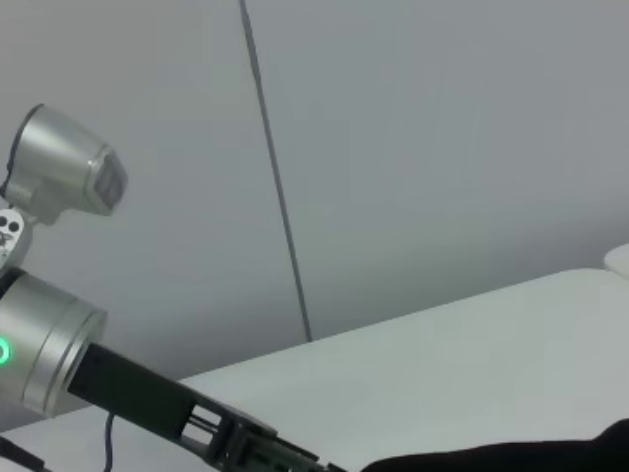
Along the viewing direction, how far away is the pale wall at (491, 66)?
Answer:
Roughly 77 cm from the viewpoint.
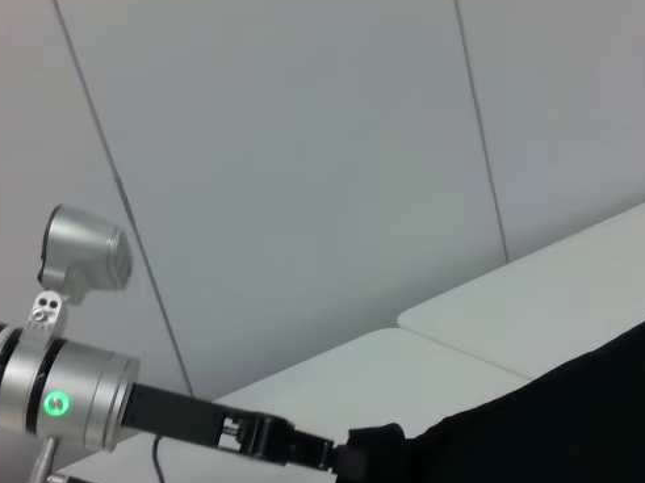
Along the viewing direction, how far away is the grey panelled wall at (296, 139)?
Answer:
Roughly 80 cm from the viewpoint.
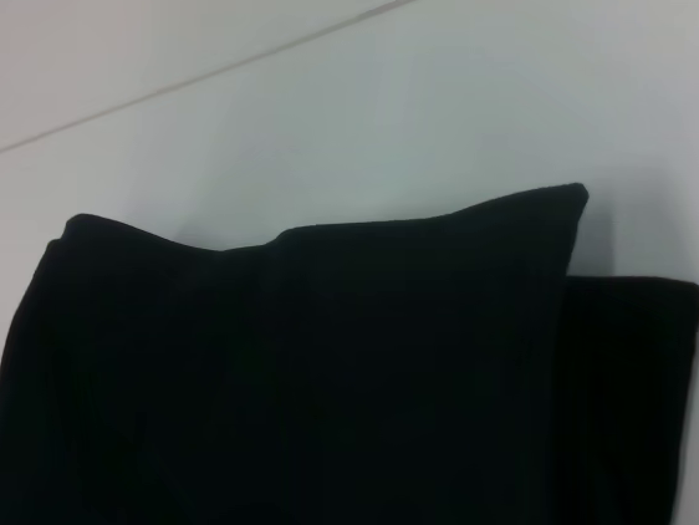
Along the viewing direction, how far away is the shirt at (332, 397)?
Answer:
Roughly 25 cm from the viewpoint.
